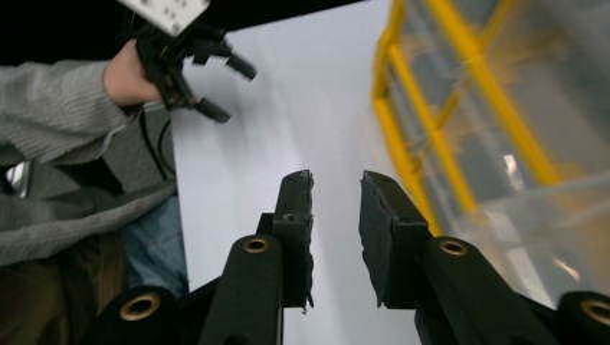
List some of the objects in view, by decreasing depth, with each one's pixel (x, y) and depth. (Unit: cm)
1. clear plastic bin: [410, 127], 34.5 cm
2. clear plastic bin: [430, 58], 28.4 cm
3. clear plastic bin: [489, 164], 23.3 cm
4. clear plastic bin: [556, 85], 16.5 cm

